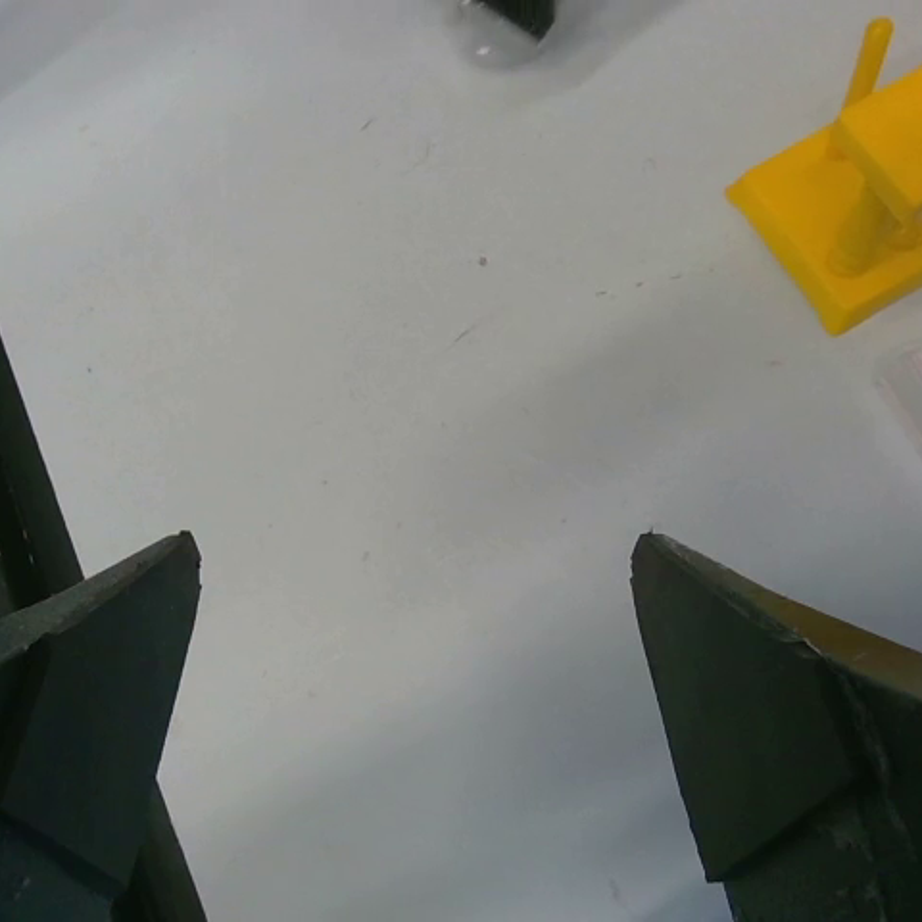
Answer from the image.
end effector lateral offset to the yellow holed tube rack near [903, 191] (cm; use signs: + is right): 14.3
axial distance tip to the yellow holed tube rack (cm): 11.8
